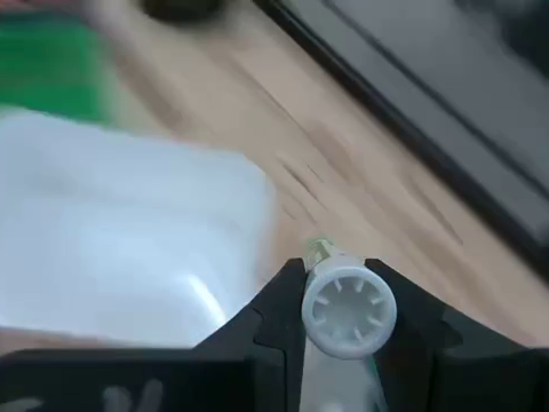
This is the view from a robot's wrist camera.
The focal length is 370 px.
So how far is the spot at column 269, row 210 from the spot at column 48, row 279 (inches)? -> roughly 7.2 in
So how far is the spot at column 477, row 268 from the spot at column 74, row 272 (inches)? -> roughly 14.2 in
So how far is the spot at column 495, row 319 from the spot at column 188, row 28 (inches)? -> roughly 18.4 in
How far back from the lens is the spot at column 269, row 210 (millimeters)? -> roughly 349 mm
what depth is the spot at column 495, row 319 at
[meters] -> roughly 0.333 m
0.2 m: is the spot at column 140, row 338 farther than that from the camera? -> yes
